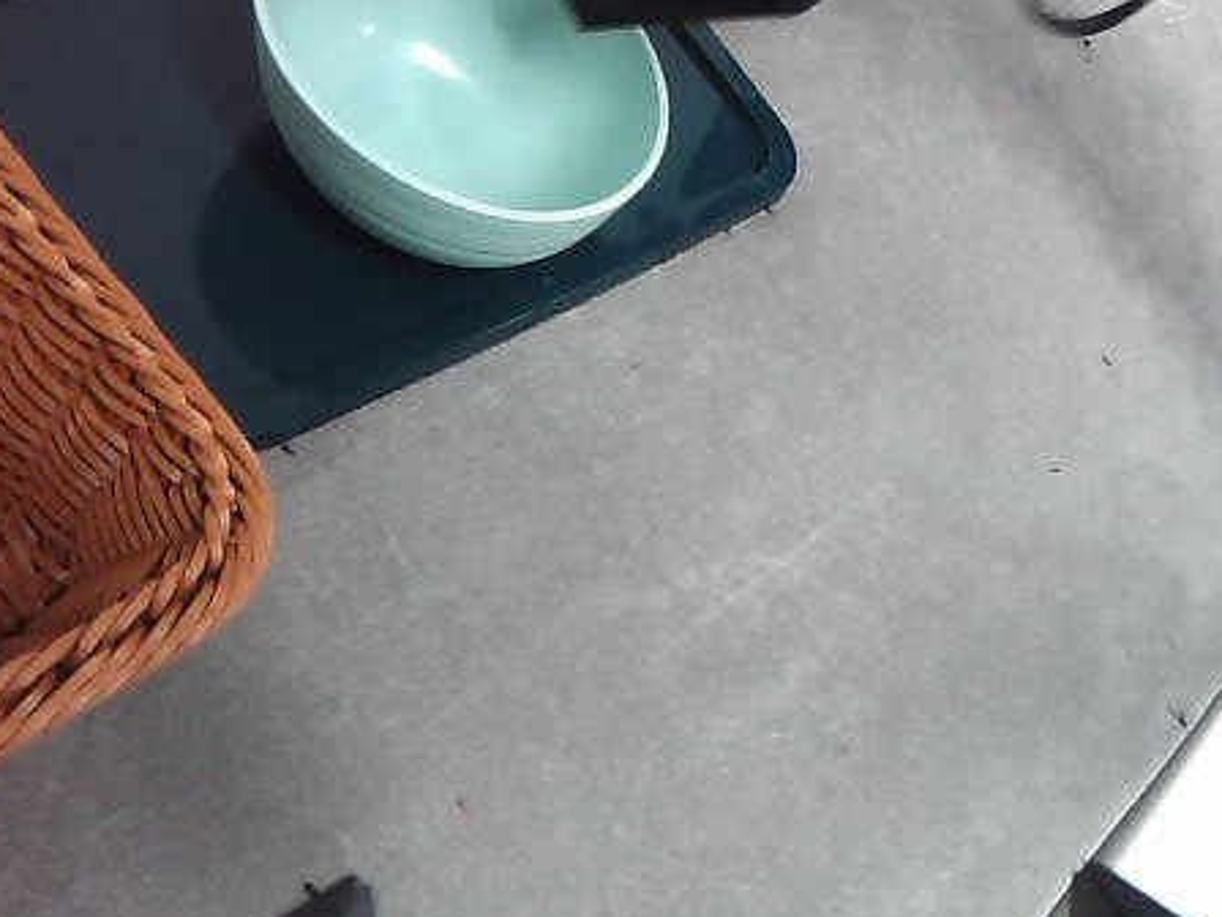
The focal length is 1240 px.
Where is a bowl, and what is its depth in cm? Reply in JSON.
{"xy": [478, 129], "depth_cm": 41.6}
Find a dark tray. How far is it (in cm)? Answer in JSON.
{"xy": [110, 61], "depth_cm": 36.5}
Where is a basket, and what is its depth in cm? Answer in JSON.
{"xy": [91, 498], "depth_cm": 28.9}
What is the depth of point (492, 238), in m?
0.356
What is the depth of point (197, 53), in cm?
38.2
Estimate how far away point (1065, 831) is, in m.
0.427
